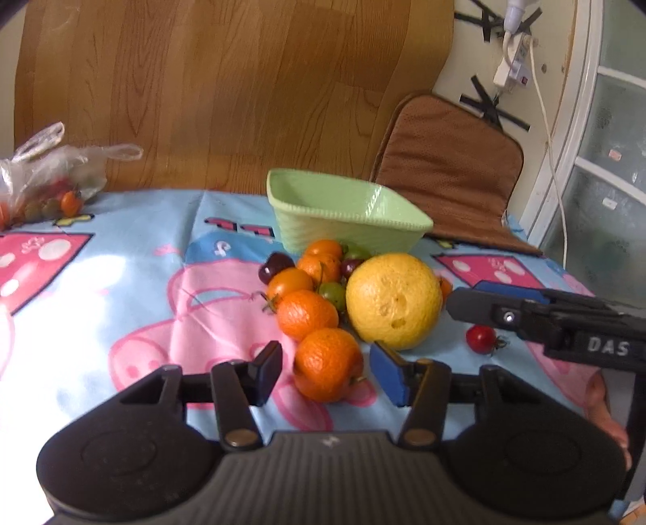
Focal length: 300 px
Prompt: What's the depth of the wooden board at pixel column 226, row 93 in this frame, in metres? Leave out the unit.
Response: 0.364

Prompt: Of the brown cushion at pixel column 448, row 170 and the big yellow citrus at pixel column 394, row 301, which one is farther from the camera?
Response: brown cushion

Prompt: I want the one farther from the camera, pixel column 192, row 120 or the lone red tomato at pixel column 481, row 339.
Response: pixel column 192, row 120

Prompt: How much distance separates the camera from pixel column 240, row 85, in metres? Leave out the unit.
Response: 0.360

